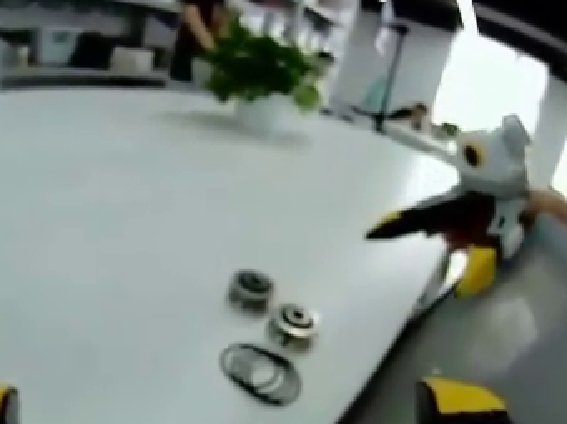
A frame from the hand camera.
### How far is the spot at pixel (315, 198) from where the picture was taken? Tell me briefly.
Maybe 625 millimetres.

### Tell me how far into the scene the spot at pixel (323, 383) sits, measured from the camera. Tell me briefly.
253 millimetres or so.

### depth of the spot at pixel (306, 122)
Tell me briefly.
I'd say 1472 millimetres.

